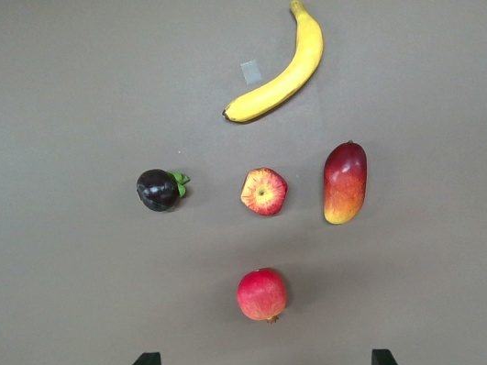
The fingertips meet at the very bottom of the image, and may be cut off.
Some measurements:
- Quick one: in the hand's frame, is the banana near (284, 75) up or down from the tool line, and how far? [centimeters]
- up: 24.2 centimeters
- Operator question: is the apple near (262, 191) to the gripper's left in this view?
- yes
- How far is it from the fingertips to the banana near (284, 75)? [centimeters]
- 43.4 centimeters
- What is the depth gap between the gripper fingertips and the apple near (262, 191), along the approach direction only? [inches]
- 13.8 inches
